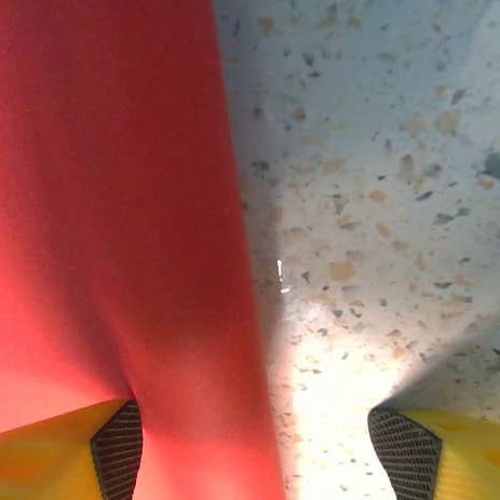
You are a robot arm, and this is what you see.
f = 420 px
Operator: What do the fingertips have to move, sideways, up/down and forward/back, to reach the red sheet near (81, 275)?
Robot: 3.4 cm left / 3.6 cm up / 0.0 cm back.
